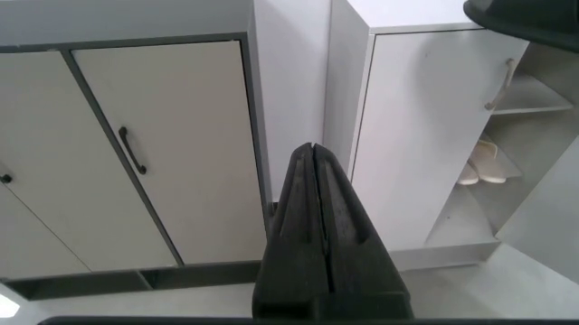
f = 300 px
**For my depth test, please say which of point (231,96) and point (393,144) is the farther object.**
point (393,144)

**does point (21,13) exceed 300 mm in distance from the camera**
yes

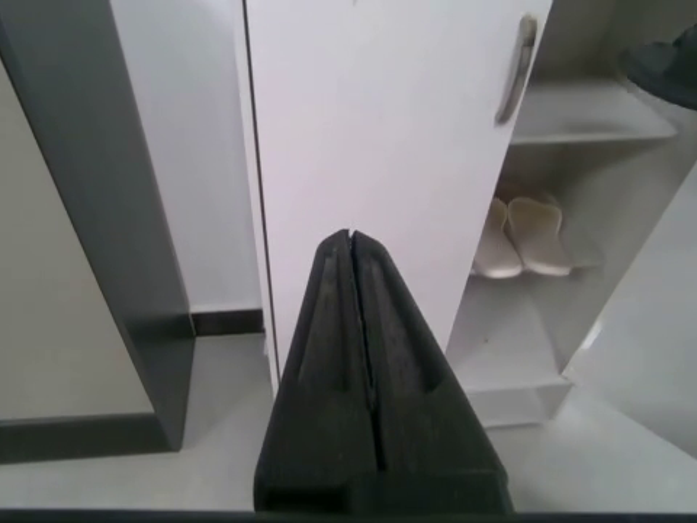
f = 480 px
**For my depth test, please say which of point (593,257) and point (211,22) is the farther object.**
point (593,257)

**does point (105,195) exceed 300 mm in distance from the camera**
yes

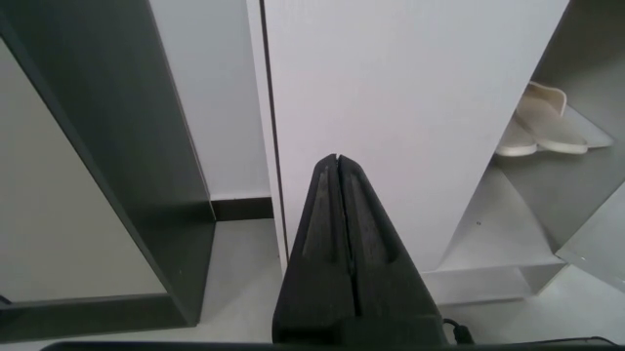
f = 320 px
**For my depth test, please say which of point (280,220) and point (408,37) is the farther object.**
point (280,220)

**does point (141,165) exceed 300 mm in distance from the camera**
yes

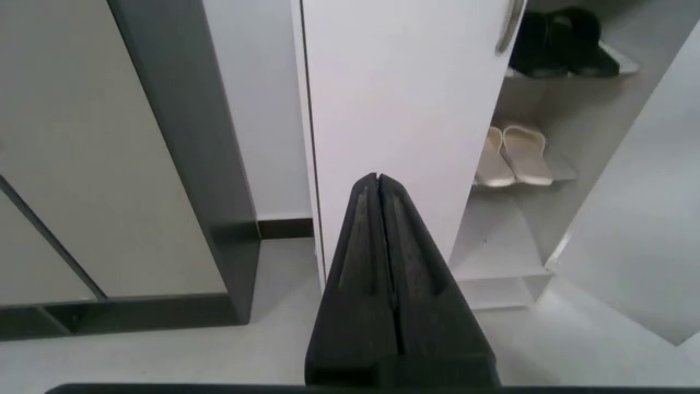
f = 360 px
**does point (426,97) exceed 700 mm in distance from the camera**
no

